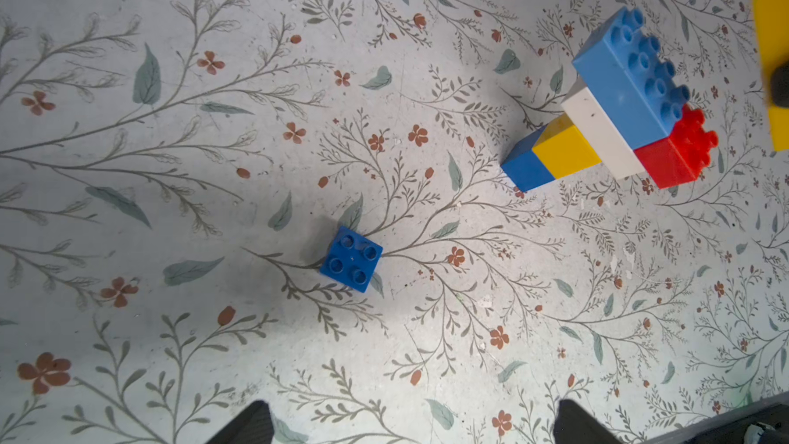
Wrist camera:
If the yellow brick located at [562, 147] were reflected across the gripper in the camera view, which side of the gripper would it end up on, left or right?
Left.

A crop window is centered on the yellow brick located at [562, 147]. To re-center it on the blue square studded brick located at [354, 253], which way should it slide, right or left?
Left.

If this photo were rotated 180 degrees, which would then sit nearer the bottom edge, the blue square studded brick located at [354, 253] or the yellow brick located at [562, 147]?
The yellow brick.

